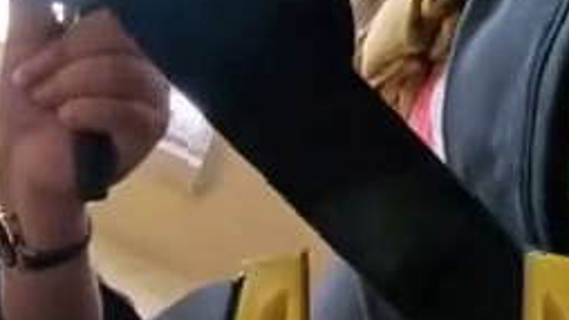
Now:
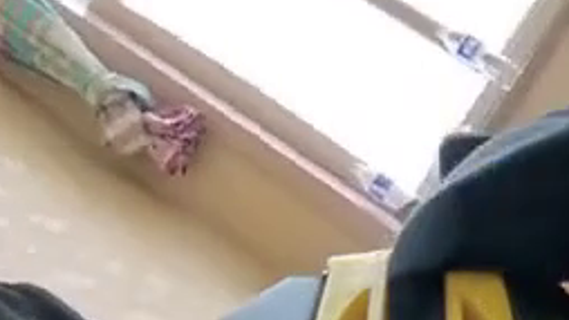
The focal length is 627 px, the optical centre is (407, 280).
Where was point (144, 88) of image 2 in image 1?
out of view
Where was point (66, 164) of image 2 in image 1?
out of view
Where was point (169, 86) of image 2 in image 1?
out of view
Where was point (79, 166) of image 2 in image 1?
out of view
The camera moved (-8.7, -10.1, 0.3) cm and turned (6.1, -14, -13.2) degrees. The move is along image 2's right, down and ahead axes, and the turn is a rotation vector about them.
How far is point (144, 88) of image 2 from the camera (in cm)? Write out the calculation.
In image 1: out of view, so can't triangulate
Depth by eye ≈ 174.1 cm
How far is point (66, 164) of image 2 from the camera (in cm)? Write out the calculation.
In image 1: out of view, so can't triangulate
Depth by eye ≈ 165.4 cm
